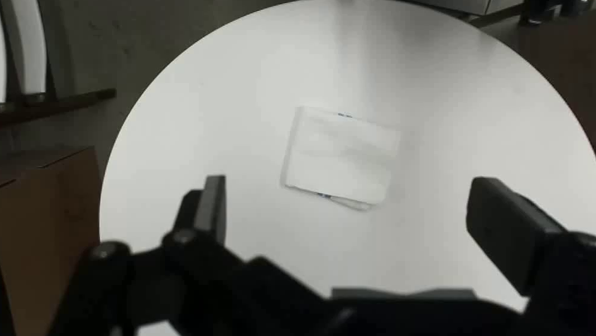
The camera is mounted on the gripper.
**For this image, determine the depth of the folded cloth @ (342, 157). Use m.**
About 0.740 meters from the camera.

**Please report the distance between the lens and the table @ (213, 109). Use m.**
Approximately 0.770 meters.

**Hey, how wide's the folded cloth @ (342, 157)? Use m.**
The folded cloth @ (342, 157): about 0.178 meters.

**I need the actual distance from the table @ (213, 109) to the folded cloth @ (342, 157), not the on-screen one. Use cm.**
It's about 23.6 centimeters.

